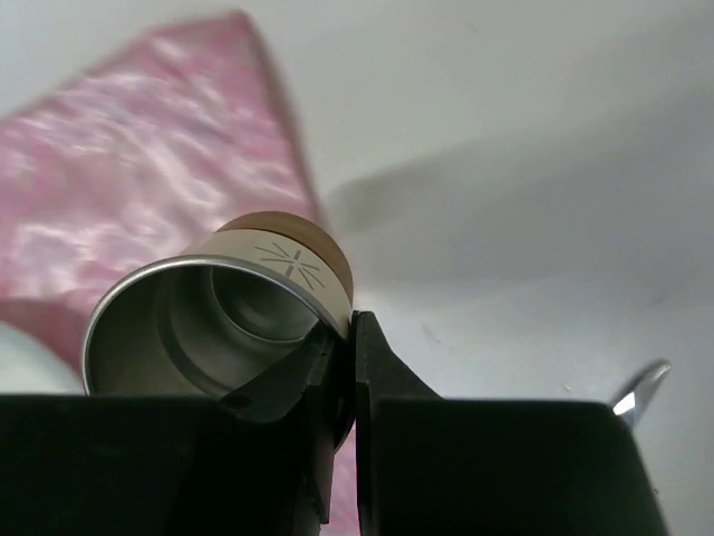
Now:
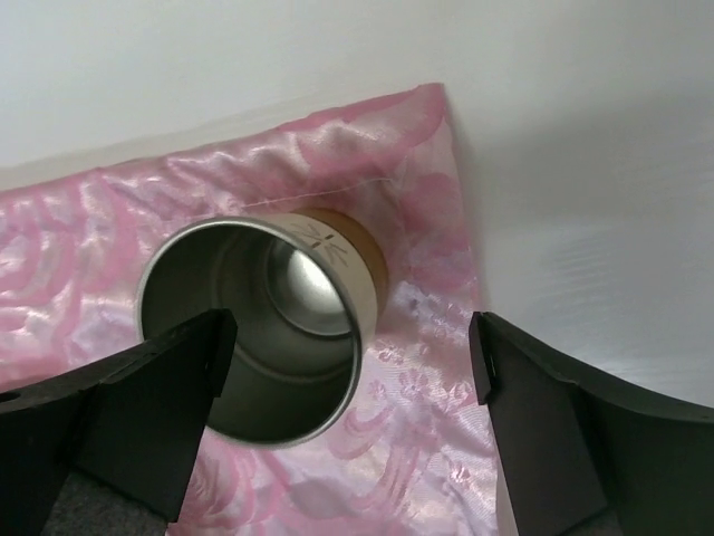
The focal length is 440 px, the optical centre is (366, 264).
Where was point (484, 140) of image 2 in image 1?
[281, 43]
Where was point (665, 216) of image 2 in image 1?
[414, 72]
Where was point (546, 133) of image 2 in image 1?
[321, 29]
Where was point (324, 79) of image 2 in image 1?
[168, 23]
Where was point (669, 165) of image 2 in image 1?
[408, 34]
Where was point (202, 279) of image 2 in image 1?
moved
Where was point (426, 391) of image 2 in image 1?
hidden
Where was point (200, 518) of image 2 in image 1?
hidden
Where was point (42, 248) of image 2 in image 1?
out of view
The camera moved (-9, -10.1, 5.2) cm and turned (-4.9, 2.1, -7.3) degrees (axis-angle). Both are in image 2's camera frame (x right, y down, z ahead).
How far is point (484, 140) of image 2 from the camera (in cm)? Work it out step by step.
In image 1: (281, 43)
Lens distortion: small
Corrected for the turn = (281, 43) rotated by (4.9, -2.1, 7.3) degrees = (292, -19)
Disparity in x = 292 - 484 = -192 px
Pixels from centre = 292 - 366 = -74 px
Depth = (focal length * move right - pixels from centre * move ahead) / disparity = (440 * (-9) - (-74) * 5.2) / (-192) = (-3960 - (-384.8)) / (-192) = -3575.2 / (-192) = 18.6 cm
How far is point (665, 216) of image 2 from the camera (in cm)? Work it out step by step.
In image 1: (414, 72)
Lens distortion: small
Corrected for the turn = (414, 72) rotated by (4.9, -2.1, 7.3) degrees = (427, 33)
Disparity in x = 427 - 665 = -238 px
Pixels from centre = 427 - 366 = 61 px
Depth = (focal length * move right - pixels from centre * move ahead) / disparity = (440 * (-9) - 61 * 5.2) / (-238) = (-3960 - 317.2) / (-238) = -4277.2 / (-238) = 18.0 cm
